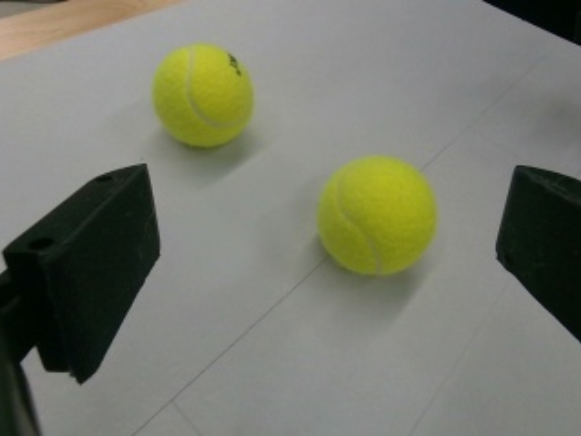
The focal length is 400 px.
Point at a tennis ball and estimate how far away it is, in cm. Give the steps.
Location: (202, 84)
Edge pixels: (203, 44), (203, 146)
Size in pixels = 146 − 44 = 102 px
Actual size ≈ 6.3 cm
Distance = focal length × actual size ÷ size in pixels = 400 × 6.3 ÷ 102 = 24.7 cm
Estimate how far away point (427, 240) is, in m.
0.21
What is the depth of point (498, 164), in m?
0.32
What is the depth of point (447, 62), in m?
0.40
